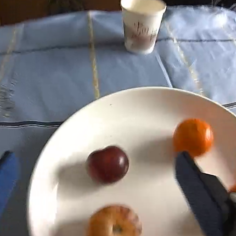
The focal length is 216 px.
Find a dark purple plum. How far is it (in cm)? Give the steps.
Location: (107, 164)
Endpoints: (88, 172), (128, 158)
Apparent size = sqrt((128 - 88)**2 + (172 - 158)**2) = 42 px
True size ~ 4.0 cm
Distance = focal length * true size / apparent size = 216 * 4.0 / 42 = 20.6 cm
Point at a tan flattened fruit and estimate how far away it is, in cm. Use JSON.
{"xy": [113, 228], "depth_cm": 14.8}
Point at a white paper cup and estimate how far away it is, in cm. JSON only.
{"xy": [141, 27], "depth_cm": 31.5}
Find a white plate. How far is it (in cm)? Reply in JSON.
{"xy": [134, 107], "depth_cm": 25.2}
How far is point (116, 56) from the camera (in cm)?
35.6
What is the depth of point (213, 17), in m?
0.44
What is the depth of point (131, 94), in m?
0.25
